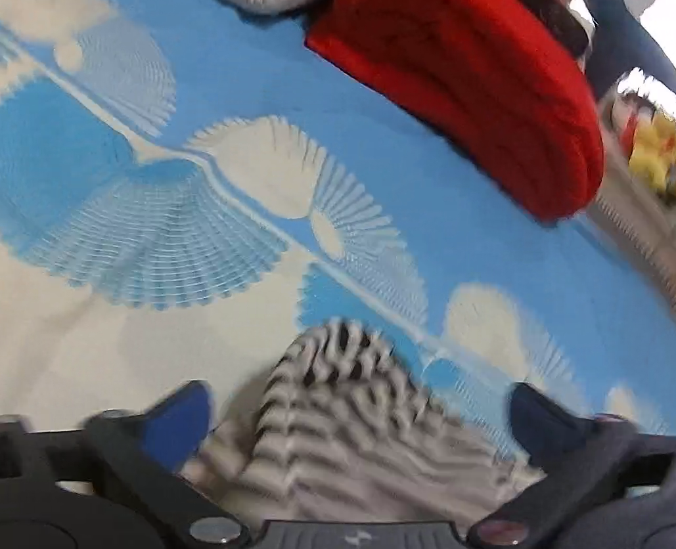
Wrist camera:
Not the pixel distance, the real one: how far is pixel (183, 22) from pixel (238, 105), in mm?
154
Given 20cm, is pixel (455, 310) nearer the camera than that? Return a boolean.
False
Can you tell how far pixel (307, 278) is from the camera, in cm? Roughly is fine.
39
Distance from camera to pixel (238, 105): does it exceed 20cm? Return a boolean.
True
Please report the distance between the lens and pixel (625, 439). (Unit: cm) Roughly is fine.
8
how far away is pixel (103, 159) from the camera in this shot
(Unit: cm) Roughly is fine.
32
